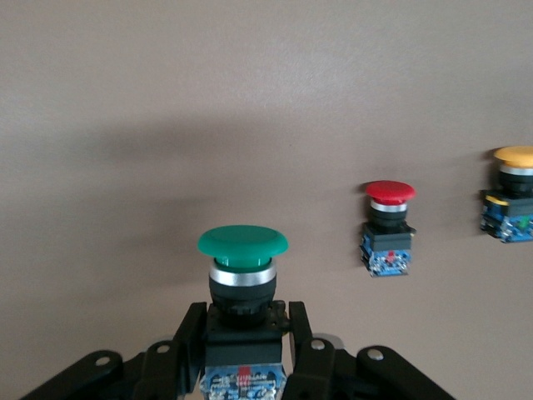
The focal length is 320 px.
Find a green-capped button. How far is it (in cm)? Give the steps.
Position in the image: (243, 246)
Edges: (197, 246), (287, 246)
Size in pixels = 287 - 197 = 90 px
True size ~ 3.8 cm
Depth = focal length * true size / size in pixels = 320 * 3.8 / 90 = 13.5 cm
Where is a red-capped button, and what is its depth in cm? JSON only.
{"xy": [389, 229], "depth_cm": 26.2}
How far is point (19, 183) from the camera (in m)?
0.261
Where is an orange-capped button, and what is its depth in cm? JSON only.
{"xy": [512, 196], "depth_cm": 26.1}
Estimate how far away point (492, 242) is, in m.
0.298
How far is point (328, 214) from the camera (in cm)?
28.2
